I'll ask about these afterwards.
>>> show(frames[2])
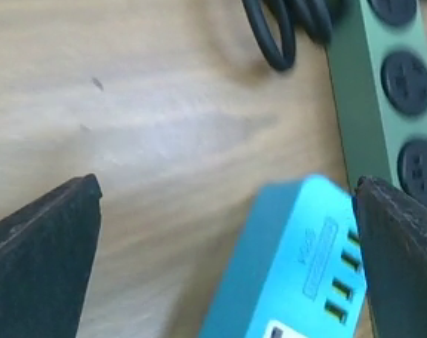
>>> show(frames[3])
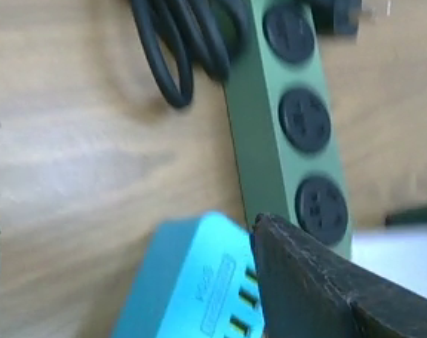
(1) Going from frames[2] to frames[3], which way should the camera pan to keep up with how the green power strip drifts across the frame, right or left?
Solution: left
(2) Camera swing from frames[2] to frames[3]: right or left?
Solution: right
